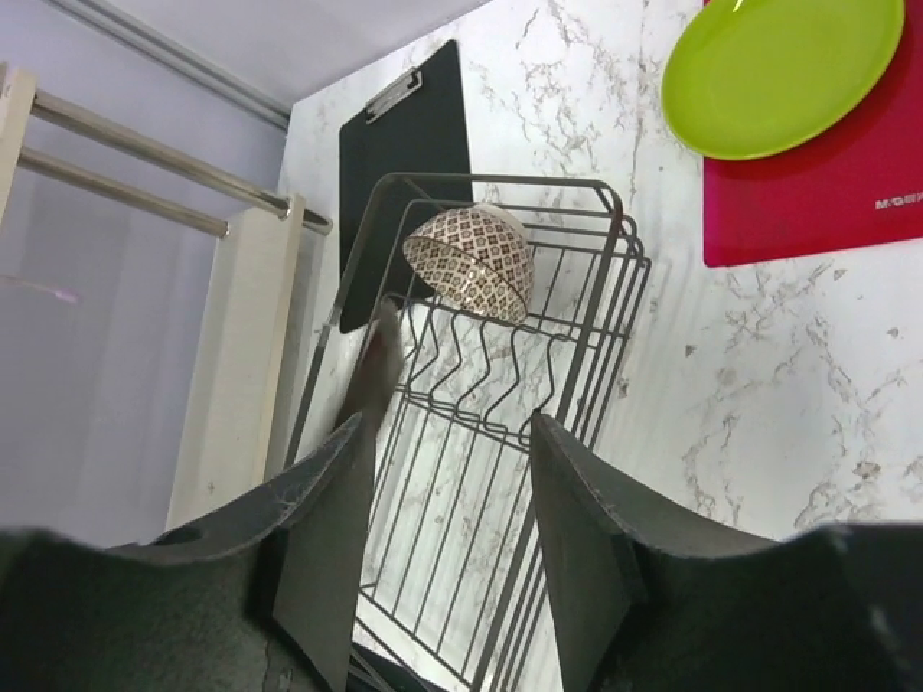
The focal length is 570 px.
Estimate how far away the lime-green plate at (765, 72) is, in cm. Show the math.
Actual size ≈ 14.4 cm
Edge pixels: (664, 80), (877, 80)
Apparent size = 877 − 664 = 213 px
Depth = focal length × actual size ÷ apparent size = 570 × 14.4 ÷ 213 = 38.5 cm
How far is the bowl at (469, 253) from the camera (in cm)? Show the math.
Actual size ≈ 9.8 cm
Edge pixels: (414, 231), (533, 279)
Apparent size = √((533 − 414)² + (279 − 231)²) = 128 px
Depth = focal length × actual size ÷ apparent size = 570 × 9.8 ÷ 128 = 43.6 cm
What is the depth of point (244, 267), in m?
0.743
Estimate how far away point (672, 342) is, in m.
0.415
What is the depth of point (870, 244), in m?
0.345
